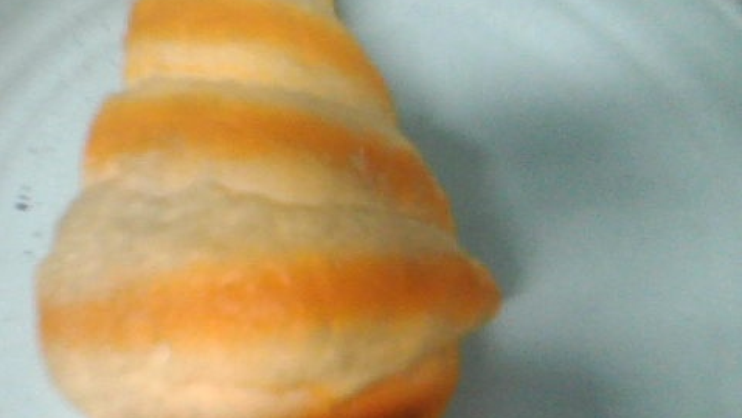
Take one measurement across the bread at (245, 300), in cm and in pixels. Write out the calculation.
True span ≈ 7.9 cm
Endpoints: (61, 393), (447, 200)
Apparent span = √((447 - 61)² + (393 - 200)²) = 432 px
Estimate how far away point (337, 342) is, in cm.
12.1
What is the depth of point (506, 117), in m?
0.183
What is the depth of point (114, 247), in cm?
12.9
